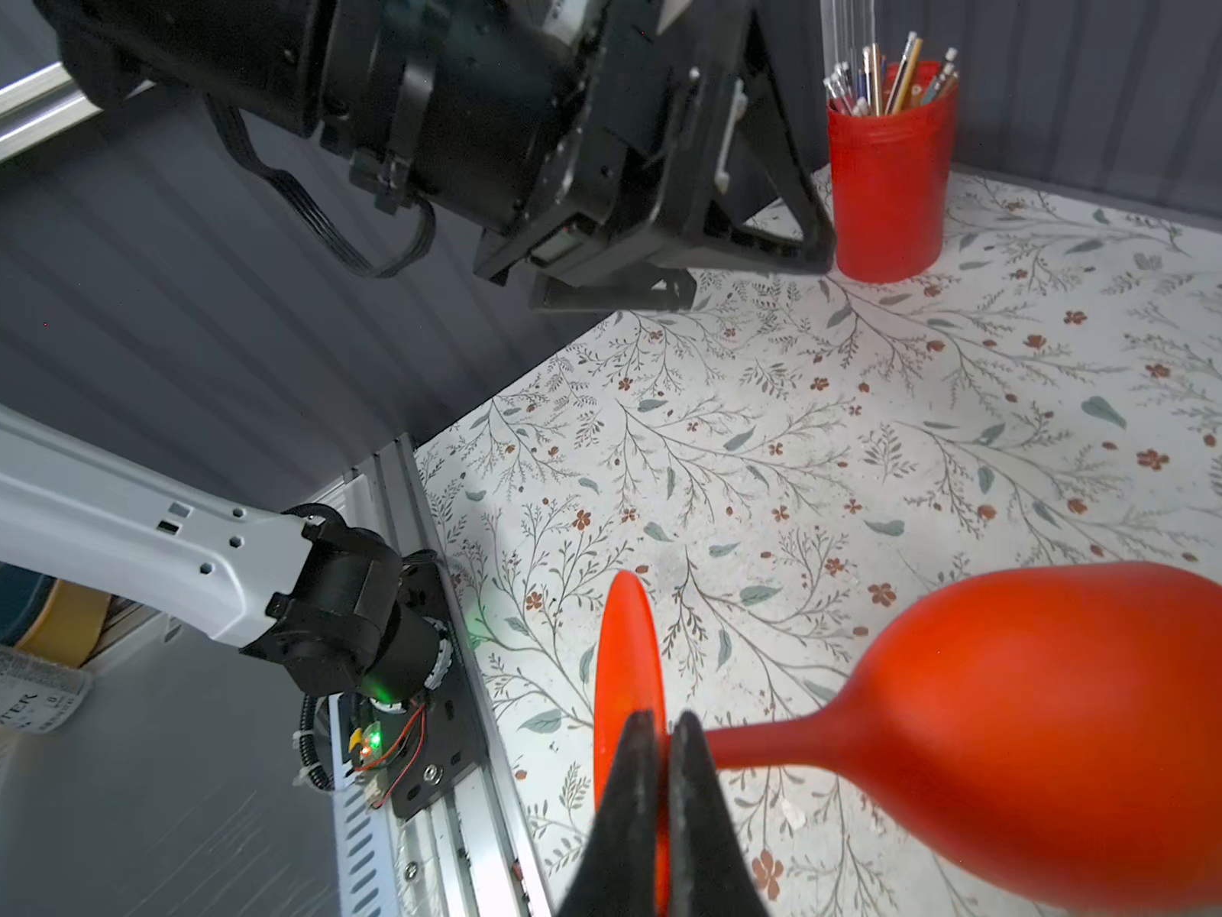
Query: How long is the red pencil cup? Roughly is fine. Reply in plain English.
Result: 6 in end to end.
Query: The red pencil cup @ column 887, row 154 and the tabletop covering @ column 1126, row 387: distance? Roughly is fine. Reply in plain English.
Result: Estimated: 10 in.
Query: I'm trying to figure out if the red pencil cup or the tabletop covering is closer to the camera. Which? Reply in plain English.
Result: the tabletop covering
